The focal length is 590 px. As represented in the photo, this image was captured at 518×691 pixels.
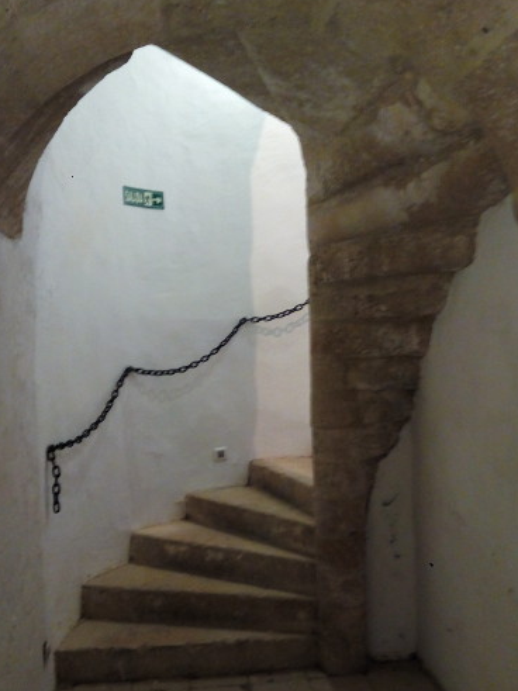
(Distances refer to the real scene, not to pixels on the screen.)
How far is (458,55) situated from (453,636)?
5.98 ft

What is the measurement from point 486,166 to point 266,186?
222cm

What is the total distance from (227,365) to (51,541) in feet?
5.07

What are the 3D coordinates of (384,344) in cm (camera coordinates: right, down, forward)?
(46, 0, 218)

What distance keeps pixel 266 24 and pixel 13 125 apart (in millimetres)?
596

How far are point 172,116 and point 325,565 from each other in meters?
2.53

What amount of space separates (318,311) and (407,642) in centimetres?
142

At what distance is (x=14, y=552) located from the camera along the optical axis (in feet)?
5.86

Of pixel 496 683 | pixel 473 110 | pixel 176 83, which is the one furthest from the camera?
pixel 176 83

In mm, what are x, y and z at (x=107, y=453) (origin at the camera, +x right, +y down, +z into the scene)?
(-738, 529, 2823)

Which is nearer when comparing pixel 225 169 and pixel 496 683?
pixel 496 683

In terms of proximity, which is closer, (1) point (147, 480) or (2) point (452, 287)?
(2) point (452, 287)

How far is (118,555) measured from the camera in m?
2.83

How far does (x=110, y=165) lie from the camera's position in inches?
116

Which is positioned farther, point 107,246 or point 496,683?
point 107,246

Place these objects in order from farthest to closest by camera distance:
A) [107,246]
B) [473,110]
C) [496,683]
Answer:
[107,246], [496,683], [473,110]

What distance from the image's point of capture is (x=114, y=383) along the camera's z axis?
9.64 ft

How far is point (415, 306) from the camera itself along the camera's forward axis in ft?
6.71

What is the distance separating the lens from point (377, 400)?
2283mm

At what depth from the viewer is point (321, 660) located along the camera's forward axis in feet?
7.68

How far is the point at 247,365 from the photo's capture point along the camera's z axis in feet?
11.7

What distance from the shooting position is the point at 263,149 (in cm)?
367

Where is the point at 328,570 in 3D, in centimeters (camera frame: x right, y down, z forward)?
(28, 91, 234)
